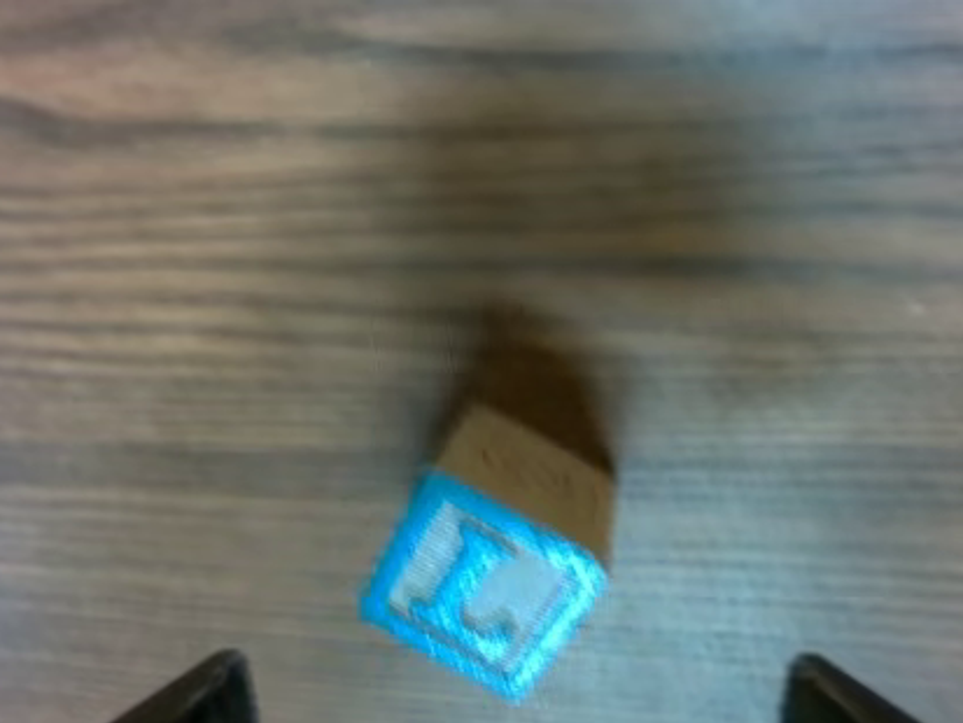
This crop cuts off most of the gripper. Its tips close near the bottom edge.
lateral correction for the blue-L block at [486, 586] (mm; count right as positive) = -4
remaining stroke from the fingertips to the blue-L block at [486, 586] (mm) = 18
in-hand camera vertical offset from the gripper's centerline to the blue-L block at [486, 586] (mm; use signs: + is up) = +3
